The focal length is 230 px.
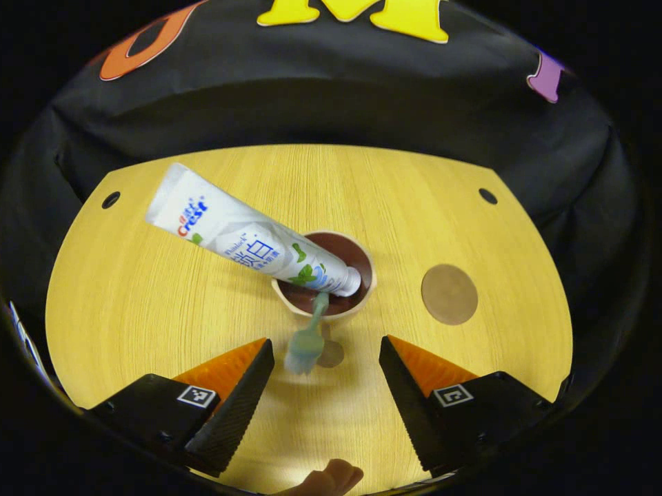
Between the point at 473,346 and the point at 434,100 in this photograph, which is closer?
the point at 473,346

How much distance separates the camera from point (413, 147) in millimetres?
419

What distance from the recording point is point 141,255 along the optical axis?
0.237 meters

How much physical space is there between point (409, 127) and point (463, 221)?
24.2cm

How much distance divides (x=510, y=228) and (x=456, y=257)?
0.716ft

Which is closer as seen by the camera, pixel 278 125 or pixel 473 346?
pixel 473 346

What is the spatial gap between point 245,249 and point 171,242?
0.233 m

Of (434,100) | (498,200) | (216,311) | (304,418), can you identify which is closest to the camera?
(304,418)

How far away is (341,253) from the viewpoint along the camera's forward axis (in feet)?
0.639

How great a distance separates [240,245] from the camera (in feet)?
0.369

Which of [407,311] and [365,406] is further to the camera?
[407,311]

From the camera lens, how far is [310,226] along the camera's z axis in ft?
0.982

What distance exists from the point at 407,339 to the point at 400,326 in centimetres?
2.0

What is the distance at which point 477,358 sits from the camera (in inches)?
8.12

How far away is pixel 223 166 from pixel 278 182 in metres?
0.140

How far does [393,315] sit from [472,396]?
0.182 metres

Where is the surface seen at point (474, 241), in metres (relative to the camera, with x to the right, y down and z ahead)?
(0.243, -0.014, 0.318)

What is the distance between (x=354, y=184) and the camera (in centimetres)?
36.4

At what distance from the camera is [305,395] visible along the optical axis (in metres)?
0.175

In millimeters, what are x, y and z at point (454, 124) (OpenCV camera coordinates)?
(264, -303, 346)

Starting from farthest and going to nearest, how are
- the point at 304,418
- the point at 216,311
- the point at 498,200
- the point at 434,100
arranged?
the point at 498,200 → the point at 434,100 → the point at 216,311 → the point at 304,418

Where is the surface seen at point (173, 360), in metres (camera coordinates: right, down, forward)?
(-0.178, 0.143, 0.169)

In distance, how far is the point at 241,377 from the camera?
0.088 meters
